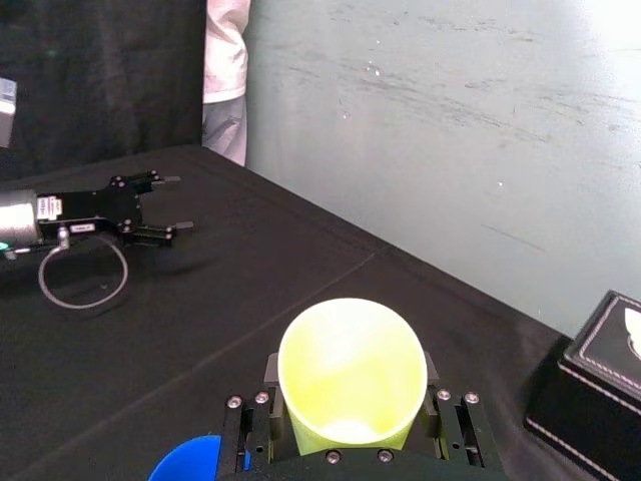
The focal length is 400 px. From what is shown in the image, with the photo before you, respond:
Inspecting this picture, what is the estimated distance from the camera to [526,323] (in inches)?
18.45

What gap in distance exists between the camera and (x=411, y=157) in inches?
32.71

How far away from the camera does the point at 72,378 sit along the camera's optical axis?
0.372 meters

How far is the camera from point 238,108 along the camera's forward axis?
1065 mm

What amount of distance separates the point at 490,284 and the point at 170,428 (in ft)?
2.165

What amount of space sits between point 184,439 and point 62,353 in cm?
17.0

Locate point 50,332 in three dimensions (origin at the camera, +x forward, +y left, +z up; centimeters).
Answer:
(41.8, 29.3, -9.1)

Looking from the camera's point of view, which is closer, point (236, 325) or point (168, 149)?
point (236, 325)

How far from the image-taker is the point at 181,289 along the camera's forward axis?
1.599 feet

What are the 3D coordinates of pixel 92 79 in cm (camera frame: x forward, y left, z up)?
(72.1, 42.8, 30.9)

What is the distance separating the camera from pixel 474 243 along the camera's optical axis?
0.790m

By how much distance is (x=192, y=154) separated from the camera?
0.857 meters

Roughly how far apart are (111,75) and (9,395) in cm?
60.9

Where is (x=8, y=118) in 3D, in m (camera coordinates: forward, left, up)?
(0.302, 0.244, 0.099)

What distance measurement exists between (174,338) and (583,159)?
633 millimetres

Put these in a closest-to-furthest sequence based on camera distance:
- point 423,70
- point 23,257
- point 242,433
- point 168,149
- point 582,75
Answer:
point 242,433 → point 23,257 → point 582,75 → point 423,70 → point 168,149

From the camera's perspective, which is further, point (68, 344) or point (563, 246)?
point (563, 246)

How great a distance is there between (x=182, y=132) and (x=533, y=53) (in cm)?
70.4

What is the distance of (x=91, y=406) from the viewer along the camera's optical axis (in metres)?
0.348

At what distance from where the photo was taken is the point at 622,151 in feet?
1.851

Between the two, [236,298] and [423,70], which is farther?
[423,70]

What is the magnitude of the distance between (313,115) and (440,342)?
28.88 inches

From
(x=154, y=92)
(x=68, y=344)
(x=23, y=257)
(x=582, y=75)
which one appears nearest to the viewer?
(x=68, y=344)
